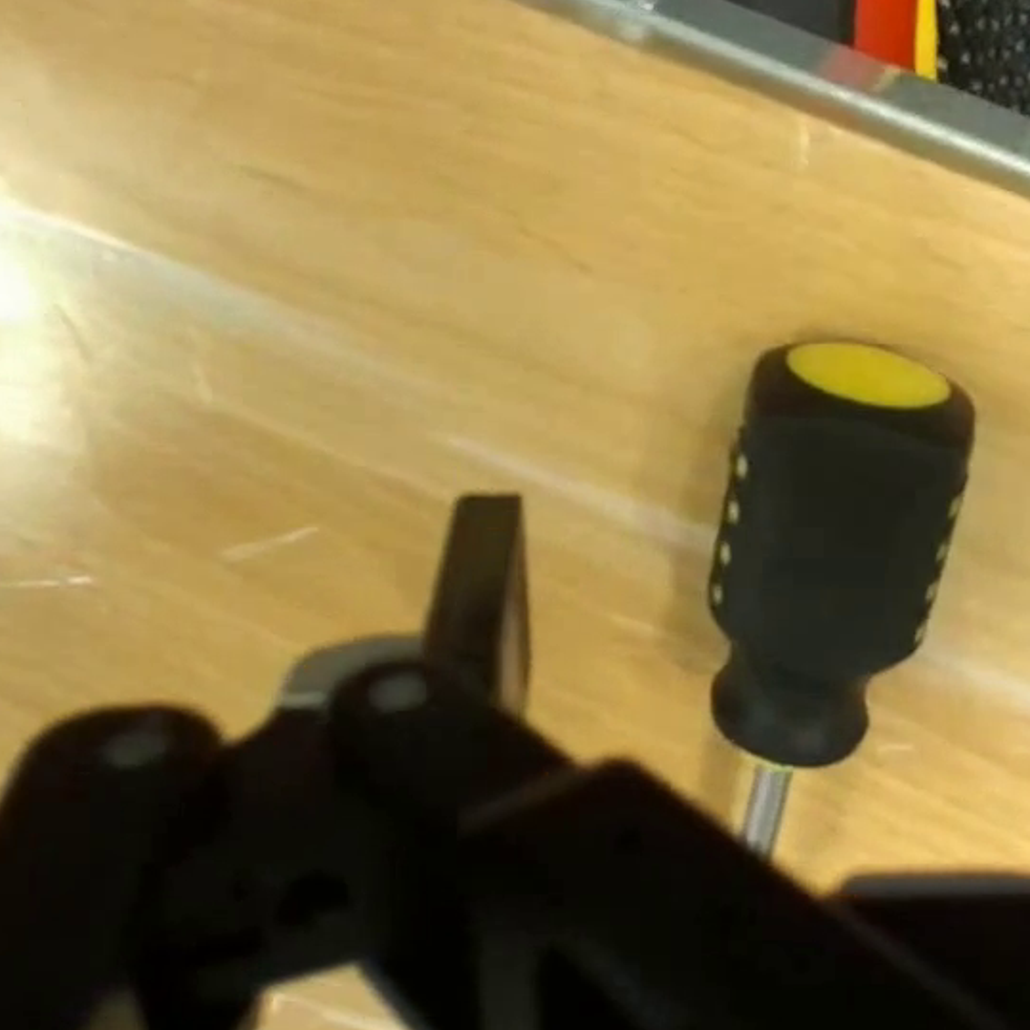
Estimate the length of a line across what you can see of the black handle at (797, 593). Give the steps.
Physical size ≈ 3.2 cm
Endpoints: (710, 576), (927, 620)
Size in the image = √((927 - 710)² + (620 - 576)²) = 221 px
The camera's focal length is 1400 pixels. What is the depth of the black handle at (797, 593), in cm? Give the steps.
Depth = focal length · physical size / size in the image = 1400 · 3.2 / 221 = 20.3 cm
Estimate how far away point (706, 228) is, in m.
0.209
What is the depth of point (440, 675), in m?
0.113
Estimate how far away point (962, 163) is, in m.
0.206
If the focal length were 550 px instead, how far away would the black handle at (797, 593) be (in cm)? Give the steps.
Depth = focal length · physical size / size in the image = 550 · 3.2 / 221 = 8.0 cm
